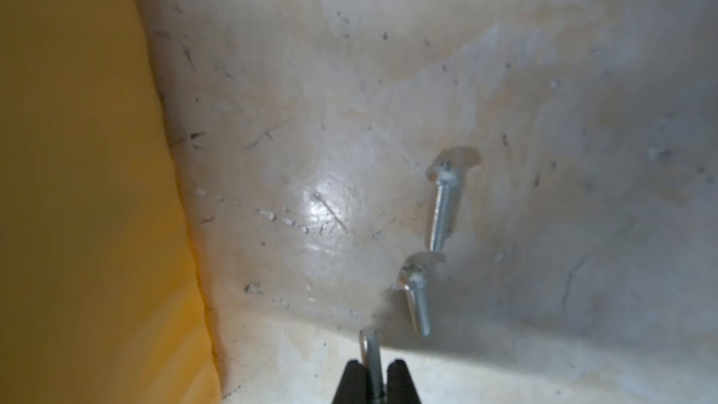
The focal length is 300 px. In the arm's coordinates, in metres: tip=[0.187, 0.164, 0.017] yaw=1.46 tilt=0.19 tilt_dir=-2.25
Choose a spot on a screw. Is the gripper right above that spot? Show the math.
Screw: pixel (369, 339)
Going straight down, the gripper lands at: (367, 350)
Offset right in the picture ≈ 0.001 m
Offset up in the picture ≈ 0.007 m
Picture right, in the arm's axes = (cos(yaw), sin(yaw)) = (cos(1.46), sin(1.46)) = (0.111, 0.994)
Picture up, in the arm's axes = (-sin(yaw), cos(yaw)) = (-0.994, 0.111)
Move = offset right × picture right + offset up × picture up = 0.001 × (0.111, 0.994) + 0.007 × (-0.994, 0.111) = (-0.007, 0.002) m
New position = tip + move = (0.187, 0.164) + (-0.007, 0.002) = (0.180, 0.166) m
Distance to move = √((-0.007)² + 0.002²) = 0.007 m
Lined up (within 0.02 m)? 0.007 < 0.02, so yes
